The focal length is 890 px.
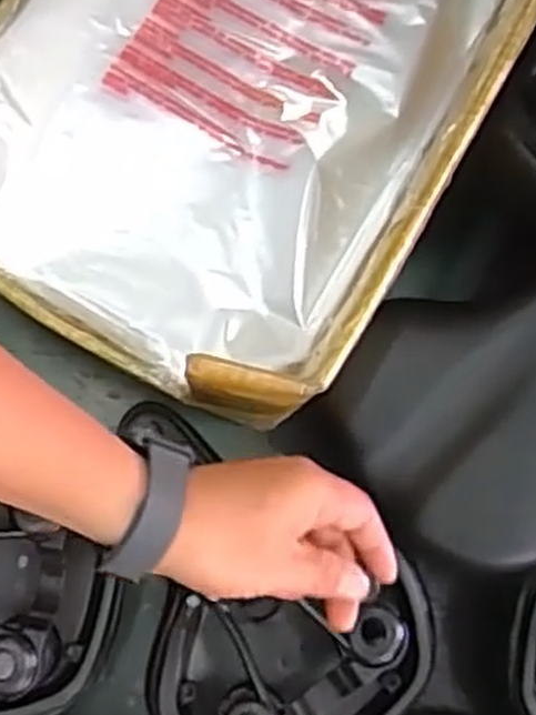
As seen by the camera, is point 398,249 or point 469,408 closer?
point 398,249

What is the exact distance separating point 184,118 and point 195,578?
1.082ft

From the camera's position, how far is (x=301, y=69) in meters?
0.64

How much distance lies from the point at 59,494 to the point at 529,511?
0.30 meters

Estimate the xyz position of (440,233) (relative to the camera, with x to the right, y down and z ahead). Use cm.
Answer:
(12.4, -9.1, 65.2)

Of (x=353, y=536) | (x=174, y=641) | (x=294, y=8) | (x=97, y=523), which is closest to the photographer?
(x=97, y=523)

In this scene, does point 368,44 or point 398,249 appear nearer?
point 398,249

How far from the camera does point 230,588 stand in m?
0.46

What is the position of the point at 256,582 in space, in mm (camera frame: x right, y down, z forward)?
(-7, 112, 468)

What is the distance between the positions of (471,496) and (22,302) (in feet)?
1.04

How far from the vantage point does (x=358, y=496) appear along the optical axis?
0.51 m

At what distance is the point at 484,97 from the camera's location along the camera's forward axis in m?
0.49

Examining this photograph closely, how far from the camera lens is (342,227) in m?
0.60

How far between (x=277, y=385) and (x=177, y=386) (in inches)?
5.76

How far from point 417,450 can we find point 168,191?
0.24 metres

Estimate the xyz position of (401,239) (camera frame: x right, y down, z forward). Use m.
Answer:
(0.070, -0.063, 0.474)

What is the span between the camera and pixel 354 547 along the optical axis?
1.687 ft

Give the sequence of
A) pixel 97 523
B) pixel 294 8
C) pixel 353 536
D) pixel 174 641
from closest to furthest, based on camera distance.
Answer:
pixel 97 523
pixel 353 536
pixel 174 641
pixel 294 8

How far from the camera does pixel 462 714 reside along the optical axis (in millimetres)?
644

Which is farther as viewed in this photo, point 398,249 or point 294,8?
point 294,8

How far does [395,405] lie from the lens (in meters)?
0.59

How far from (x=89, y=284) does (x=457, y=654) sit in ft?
1.16

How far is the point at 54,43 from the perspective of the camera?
1.999ft
